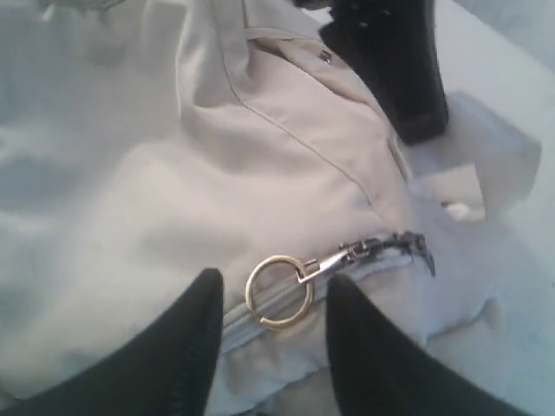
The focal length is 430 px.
- How far away from the viewer does the point at [476, 251] sit? No need to be exact. Tell me briefly.
- The point at [476, 251] is at a depth of 399 millimeters.
- Farther one, the point at [525, 110] or the point at [353, 367]? Use a full sentence.
- Comparing the point at [353, 367] and the point at [525, 110], the more distant object is the point at [525, 110].
- Give the depth of the point at [493, 32] relative to the camera. No need to be exact. Use a full sentence.
- The point at [493, 32] lies at roughly 579 millimeters from the camera.
